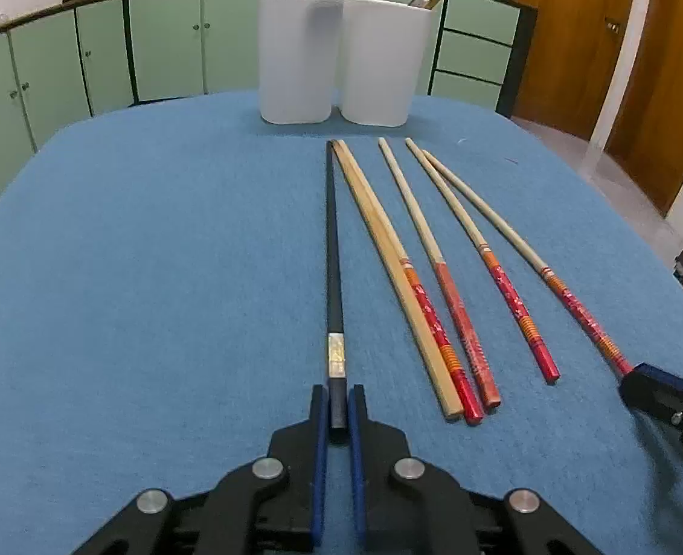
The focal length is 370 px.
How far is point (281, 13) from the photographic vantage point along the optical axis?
238mm

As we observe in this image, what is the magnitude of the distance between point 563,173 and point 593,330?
227 millimetres

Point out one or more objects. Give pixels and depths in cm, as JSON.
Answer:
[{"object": "black chopstick", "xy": [333, 250], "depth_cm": 18.6}]

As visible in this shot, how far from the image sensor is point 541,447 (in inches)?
4.66

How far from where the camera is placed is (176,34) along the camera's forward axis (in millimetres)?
1538

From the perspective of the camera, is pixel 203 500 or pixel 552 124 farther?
pixel 552 124

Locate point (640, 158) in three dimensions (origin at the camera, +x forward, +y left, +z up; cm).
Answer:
(188.9, -210.0, 89.6)

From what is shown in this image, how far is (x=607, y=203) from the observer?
0.951ft

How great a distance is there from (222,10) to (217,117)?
173.3 centimetres

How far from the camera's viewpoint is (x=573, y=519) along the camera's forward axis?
3.75 inches

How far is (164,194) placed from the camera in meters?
0.222

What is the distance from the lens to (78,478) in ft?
0.306

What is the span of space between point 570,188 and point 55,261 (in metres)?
0.408

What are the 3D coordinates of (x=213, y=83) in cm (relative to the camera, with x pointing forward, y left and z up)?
(176.5, 69.4, 108.3)

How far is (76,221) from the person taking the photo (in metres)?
0.199

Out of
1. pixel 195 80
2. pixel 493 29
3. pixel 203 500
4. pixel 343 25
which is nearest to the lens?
pixel 203 500

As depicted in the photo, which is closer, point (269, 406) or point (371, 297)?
point (269, 406)

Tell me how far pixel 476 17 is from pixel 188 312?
6.366 feet
